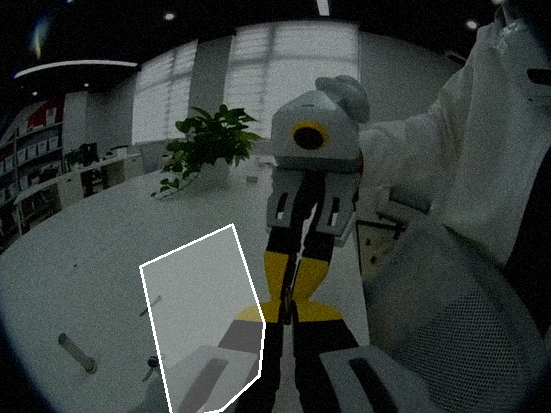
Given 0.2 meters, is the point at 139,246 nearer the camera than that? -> Nope.
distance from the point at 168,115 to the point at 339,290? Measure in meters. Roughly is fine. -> Around 3.52 meters, point to point.
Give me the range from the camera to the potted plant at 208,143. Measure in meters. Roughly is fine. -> About 0.73 meters from the camera.
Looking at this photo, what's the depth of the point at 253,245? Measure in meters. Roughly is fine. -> 0.42 meters from the camera.
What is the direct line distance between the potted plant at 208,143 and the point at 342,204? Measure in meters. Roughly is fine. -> Looks like 0.70 meters.
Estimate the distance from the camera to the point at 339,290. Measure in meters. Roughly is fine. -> It's 0.30 meters away.
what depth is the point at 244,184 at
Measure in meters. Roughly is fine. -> Looks like 0.89 meters.
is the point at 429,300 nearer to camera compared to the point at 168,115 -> Yep.
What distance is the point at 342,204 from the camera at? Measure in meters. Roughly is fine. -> Estimated at 0.16 meters.
